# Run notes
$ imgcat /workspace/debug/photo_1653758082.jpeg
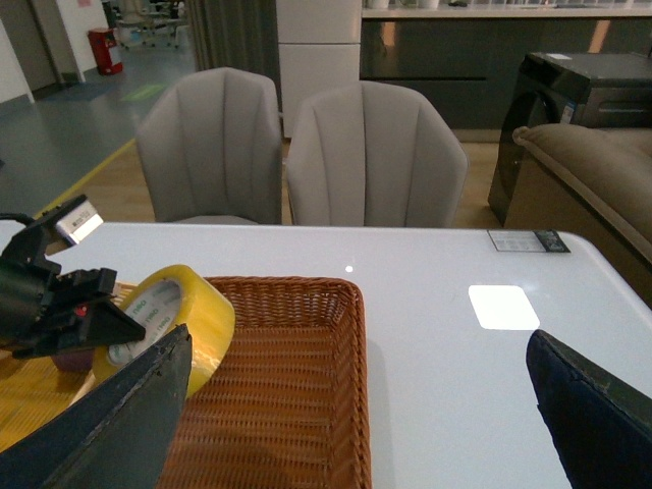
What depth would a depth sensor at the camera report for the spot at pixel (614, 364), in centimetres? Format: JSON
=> {"estimate_cm": 53.9}
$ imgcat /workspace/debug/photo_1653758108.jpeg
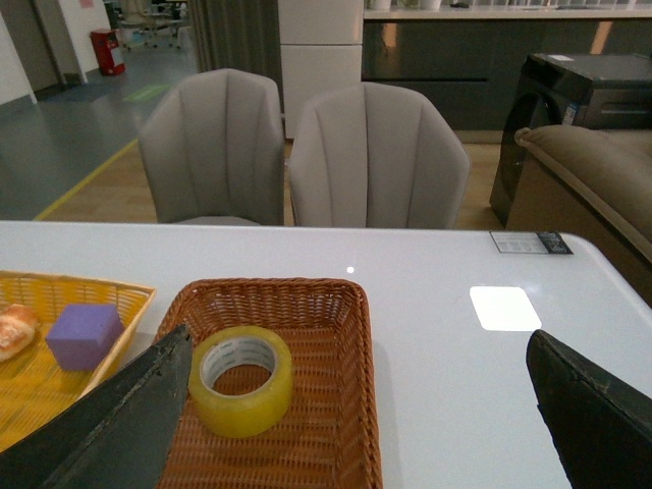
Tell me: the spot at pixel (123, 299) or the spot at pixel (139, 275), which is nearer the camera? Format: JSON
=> {"estimate": "spot at pixel (123, 299)"}
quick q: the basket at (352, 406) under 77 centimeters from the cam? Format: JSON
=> {"estimate": true}
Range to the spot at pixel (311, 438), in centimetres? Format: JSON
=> {"estimate_cm": 42.5}
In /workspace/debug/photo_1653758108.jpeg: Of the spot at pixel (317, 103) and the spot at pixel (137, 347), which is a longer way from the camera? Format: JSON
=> {"estimate": "spot at pixel (317, 103)"}
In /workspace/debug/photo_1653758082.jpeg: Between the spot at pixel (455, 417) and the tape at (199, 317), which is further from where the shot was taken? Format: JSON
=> {"estimate": "spot at pixel (455, 417)"}
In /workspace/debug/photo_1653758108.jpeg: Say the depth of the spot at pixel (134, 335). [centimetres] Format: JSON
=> {"estimate_cm": 55.4}
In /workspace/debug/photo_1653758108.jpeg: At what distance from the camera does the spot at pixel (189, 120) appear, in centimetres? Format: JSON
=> {"estimate_cm": 121.5}
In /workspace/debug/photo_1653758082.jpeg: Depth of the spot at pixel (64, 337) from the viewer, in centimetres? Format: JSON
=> {"estimate_cm": 30.7}
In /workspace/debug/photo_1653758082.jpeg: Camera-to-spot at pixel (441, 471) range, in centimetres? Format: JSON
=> {"estimate_cm": 40.7}
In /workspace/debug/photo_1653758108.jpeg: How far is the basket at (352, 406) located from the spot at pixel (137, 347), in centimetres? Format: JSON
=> {"estimate_cm": 30.1}
